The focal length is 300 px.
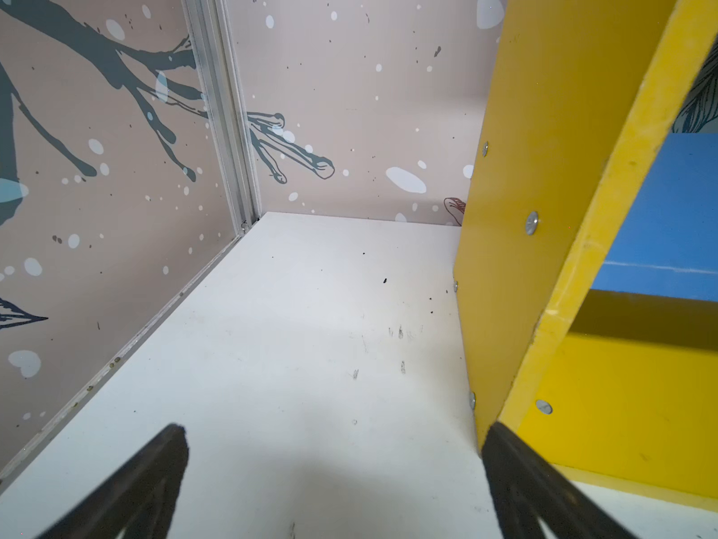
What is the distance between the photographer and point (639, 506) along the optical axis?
18.9 centimetres

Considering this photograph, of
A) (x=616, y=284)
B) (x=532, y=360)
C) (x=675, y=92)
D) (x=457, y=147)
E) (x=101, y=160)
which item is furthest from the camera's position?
(x=457, y=147)

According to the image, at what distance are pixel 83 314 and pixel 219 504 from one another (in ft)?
0.767

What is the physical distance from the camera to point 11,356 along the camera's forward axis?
0.224 meters

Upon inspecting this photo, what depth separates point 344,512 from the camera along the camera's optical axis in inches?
7.02

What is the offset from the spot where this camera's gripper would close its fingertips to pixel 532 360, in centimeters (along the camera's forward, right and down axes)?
(5.6, 9.0, -0.9)

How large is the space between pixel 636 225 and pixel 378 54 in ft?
1.203

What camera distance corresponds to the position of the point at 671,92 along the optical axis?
0.298 feet

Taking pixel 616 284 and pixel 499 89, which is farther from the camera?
pixel 499 89

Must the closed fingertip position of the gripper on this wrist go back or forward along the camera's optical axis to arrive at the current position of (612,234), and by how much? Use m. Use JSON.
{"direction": "forward", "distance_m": 0.019}

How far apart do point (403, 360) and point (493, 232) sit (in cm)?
11.9

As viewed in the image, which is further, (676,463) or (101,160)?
(101,160)

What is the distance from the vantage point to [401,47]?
38.9cm

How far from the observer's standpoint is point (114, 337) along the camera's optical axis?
31.3 cm

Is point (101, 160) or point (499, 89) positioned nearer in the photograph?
point (499, 89)

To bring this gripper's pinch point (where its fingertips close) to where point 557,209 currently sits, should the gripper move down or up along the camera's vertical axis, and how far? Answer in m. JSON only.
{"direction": "up", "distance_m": 0.072}

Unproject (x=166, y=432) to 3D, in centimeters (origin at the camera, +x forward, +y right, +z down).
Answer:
(8.4, -5.6, 4.4)

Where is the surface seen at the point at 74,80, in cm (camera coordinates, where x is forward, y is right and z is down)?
(24.8, -25.9, -16.1)

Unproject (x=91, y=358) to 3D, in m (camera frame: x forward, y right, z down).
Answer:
(0.289, -0.277, 0.085)

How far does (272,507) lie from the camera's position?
17.8cm

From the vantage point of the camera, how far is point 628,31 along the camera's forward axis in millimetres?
98

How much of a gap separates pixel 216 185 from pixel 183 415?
346 mm

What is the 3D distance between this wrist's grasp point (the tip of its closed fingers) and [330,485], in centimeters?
12.0

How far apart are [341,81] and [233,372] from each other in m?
0.376

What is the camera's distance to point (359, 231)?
442 millimetres

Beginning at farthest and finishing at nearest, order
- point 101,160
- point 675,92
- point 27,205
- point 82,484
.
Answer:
point 101,160
point 27,205
point 82,484
point 675,92

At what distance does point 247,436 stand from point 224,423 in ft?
0.071
